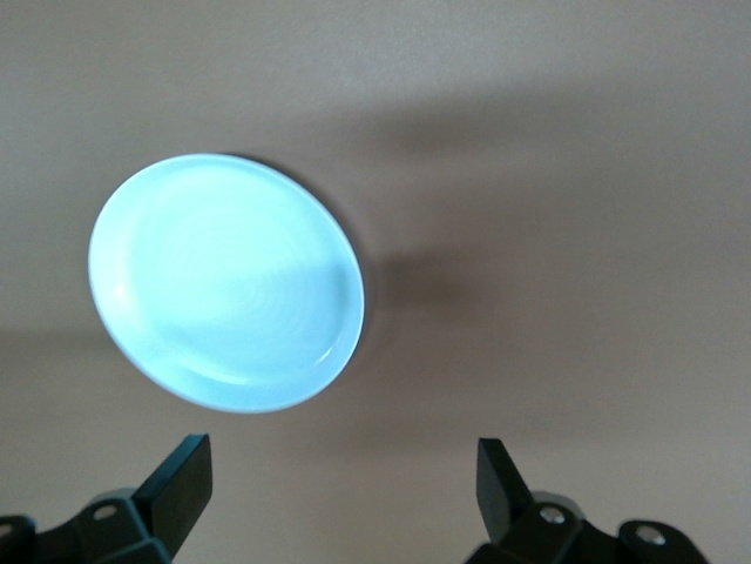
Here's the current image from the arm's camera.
Question: In the direction the gripper is pointing, how far off is the plate located at (225, 276)? Reply in plain English.
Answer: Moving straight along its axis, the tool tip reaches the level of the plate located at (225, 276) after 15.8 cm.

Question: sideways move needed to align with the plate located at (225, 276)? Reply in plain English.
Answer: With respect to the gripper tips, the lateral displacement of the plate located at (225, 276) is 9.3 cm left.

Question: From the wrist camera's point of view, how high or low is the plate located at (225, 276) relative to the gripper's aim? Reply in plain English.
Answer: The vertical component of the plate located at (225, 276)'s offset from the gripper axis, in the wrist image, is 4.7 cm up.

